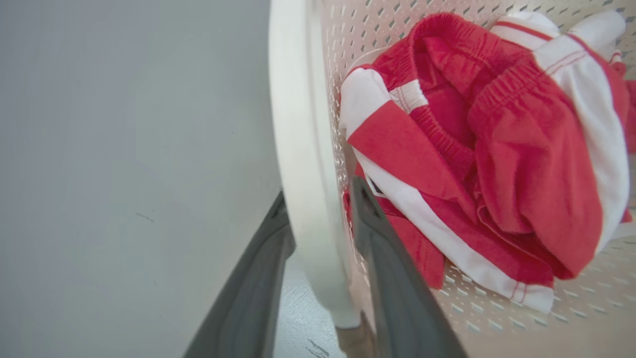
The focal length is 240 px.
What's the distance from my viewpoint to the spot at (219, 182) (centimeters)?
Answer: 21 centimeters
